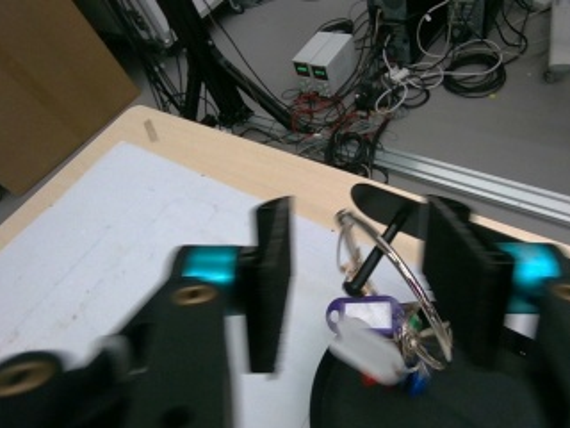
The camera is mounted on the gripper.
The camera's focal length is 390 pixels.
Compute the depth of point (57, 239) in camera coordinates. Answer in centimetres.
52.0 centimetres
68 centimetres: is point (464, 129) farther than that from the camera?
Yes
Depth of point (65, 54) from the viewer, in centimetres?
170.1 centimetres
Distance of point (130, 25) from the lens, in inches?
44.7 inches
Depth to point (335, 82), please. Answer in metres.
1.519 metres
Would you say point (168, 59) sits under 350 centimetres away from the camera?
Yes
